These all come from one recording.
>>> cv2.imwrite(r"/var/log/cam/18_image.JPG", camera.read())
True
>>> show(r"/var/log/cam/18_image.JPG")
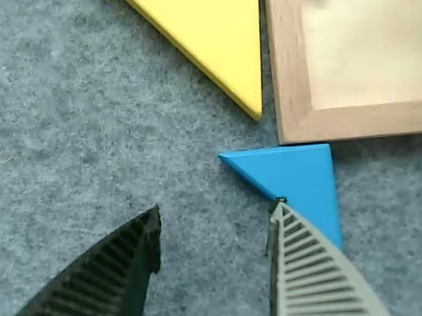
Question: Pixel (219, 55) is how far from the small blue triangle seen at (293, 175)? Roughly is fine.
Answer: roughly 4 centimetres

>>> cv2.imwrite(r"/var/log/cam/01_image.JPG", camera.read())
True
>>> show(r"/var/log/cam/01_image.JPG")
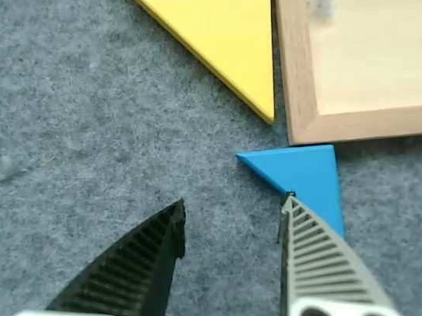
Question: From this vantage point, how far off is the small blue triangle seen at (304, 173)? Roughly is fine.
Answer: Estimated at 12 centimetres.

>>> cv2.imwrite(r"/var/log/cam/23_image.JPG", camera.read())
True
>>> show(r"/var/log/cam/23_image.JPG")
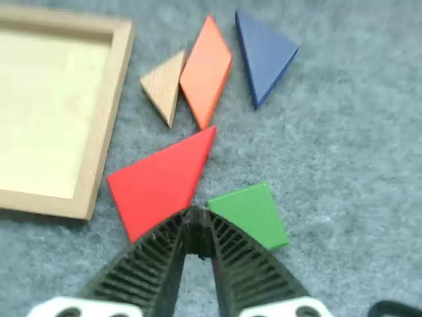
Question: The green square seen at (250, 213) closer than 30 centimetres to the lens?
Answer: yes

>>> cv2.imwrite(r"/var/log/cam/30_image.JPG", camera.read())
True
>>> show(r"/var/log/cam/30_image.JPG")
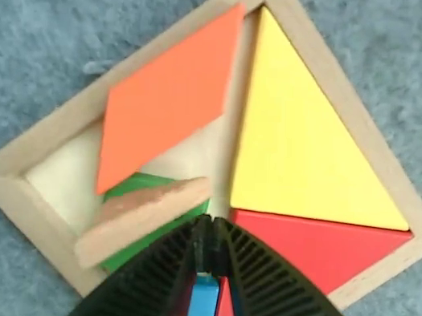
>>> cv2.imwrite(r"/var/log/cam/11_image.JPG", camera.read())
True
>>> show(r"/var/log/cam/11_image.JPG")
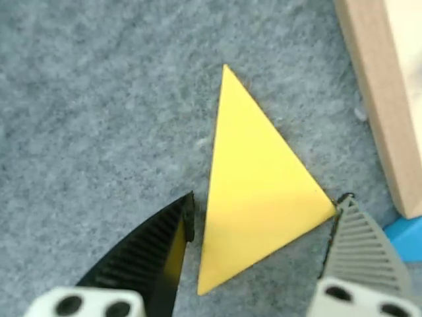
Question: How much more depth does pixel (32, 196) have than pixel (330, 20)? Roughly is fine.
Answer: I'd say 3 centimetres.

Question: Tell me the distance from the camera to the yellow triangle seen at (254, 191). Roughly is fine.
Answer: The yellow triangle seen at (254, 191) sits about 11 centimetres away.

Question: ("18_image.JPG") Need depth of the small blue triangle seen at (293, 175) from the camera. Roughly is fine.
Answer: Close to 12 centimetres.

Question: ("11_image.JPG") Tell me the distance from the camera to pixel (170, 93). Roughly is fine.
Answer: The depth is 10 centimetres.

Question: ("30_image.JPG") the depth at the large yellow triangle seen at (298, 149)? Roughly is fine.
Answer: Estimated at 12 centimetres.

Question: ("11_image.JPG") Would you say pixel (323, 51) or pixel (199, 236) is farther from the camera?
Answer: Pixel (199, 236).

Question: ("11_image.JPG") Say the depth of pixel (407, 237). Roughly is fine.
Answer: I'd say 11 centimetres.

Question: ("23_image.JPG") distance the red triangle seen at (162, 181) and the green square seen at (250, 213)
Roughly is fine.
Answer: It comes to 5 centimetres.

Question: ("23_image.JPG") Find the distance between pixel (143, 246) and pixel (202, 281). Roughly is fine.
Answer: 7 centimetres or so.

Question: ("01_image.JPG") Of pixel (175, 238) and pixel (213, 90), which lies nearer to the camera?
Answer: Pretty sure it's pixel (175, 238).

